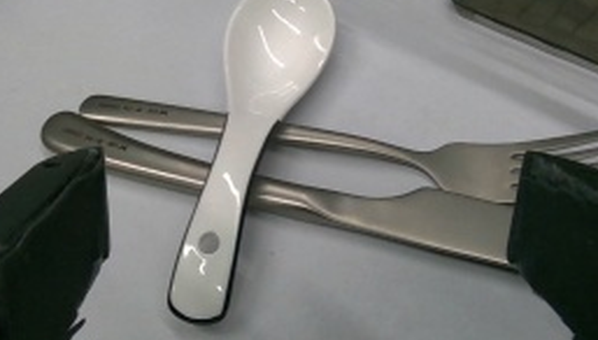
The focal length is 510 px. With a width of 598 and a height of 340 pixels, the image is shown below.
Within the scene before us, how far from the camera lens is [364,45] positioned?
0.206 metres

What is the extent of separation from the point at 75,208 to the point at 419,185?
11.6 centimetres

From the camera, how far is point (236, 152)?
0.158 meters

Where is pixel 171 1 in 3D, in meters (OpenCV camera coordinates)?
(-0.061, -0.080, 0.231)

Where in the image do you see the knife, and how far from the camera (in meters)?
(371, 206), 0.158 meters

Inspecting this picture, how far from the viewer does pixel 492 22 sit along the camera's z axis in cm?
20.6

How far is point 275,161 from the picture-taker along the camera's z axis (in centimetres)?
17.3

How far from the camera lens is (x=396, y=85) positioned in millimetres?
192

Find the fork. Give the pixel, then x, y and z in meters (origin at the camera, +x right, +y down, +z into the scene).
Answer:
(417, 157), at (0.039, -0.004, 0.170)

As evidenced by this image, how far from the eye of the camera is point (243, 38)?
19.1cm

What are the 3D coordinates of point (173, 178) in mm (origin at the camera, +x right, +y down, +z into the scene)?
(-42, 3, 167)

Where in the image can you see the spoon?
(259,89)

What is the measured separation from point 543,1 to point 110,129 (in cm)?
16.6

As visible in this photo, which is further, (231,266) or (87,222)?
(231,266)

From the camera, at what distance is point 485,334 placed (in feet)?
0.450

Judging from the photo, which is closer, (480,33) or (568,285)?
(568,285)

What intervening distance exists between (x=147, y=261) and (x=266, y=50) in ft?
0.286

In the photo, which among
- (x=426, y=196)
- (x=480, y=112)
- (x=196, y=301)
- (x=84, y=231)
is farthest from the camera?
(x=480, y=112)

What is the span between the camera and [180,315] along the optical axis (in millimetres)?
136

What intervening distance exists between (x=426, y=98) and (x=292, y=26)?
0.187ft
